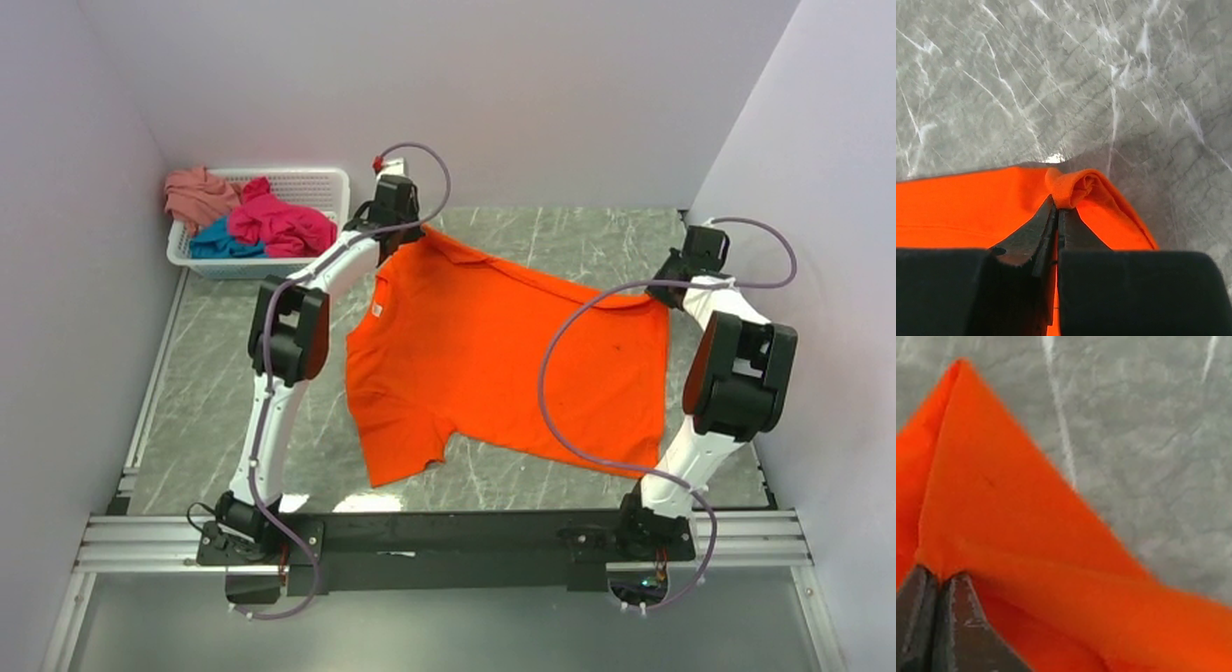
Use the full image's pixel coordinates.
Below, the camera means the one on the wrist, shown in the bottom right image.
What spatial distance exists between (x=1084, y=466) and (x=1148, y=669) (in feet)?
0.244

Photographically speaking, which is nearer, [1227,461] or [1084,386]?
[1084,386]

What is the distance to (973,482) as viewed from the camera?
216 millimetres

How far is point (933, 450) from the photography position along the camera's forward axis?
0.214m

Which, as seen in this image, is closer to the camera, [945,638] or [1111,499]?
[945,638]

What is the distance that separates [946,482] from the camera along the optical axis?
21.2 centimetres

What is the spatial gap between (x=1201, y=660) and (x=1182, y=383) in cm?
10.2

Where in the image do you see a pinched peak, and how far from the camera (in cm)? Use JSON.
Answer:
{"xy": [959, 470], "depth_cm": 21.5}

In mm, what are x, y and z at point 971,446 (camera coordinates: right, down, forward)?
(-30, -19, 218)

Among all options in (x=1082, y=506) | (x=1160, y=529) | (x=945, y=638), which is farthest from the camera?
(x=1160, y=529)

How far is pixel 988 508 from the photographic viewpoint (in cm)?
21.7

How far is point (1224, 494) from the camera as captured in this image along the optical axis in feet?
0.875

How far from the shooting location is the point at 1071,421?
0.243 meters

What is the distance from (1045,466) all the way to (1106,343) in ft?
0.182

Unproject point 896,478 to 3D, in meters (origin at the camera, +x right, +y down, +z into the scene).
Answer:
(-0.053, -0.008, 0.210)

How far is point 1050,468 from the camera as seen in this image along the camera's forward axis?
23.0cm

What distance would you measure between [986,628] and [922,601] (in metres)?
0.017

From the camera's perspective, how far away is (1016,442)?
226 millimetres
